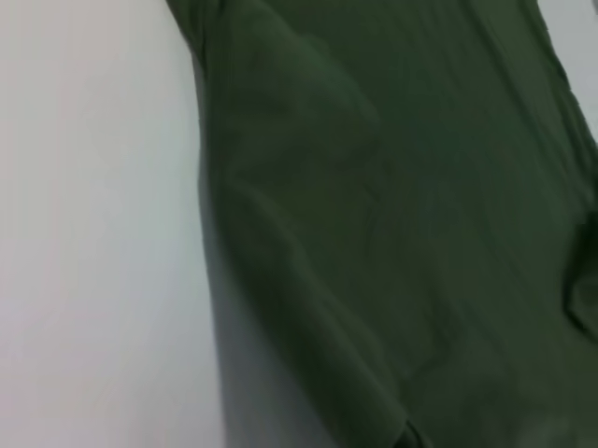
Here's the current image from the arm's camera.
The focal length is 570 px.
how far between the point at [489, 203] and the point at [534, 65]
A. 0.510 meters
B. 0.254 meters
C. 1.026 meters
B.

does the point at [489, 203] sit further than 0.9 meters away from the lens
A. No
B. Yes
A.

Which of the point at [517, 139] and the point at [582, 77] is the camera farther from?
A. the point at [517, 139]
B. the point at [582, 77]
B.

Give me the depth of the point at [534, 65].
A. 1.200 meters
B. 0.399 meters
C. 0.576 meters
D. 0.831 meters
C.

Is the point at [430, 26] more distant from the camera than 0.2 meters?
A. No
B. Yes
B.

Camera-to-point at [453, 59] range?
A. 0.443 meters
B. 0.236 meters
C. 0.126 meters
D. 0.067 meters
A.

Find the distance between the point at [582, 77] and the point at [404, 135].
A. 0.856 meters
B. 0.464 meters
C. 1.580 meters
B.

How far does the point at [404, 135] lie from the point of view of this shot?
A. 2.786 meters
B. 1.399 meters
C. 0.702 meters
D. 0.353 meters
D.

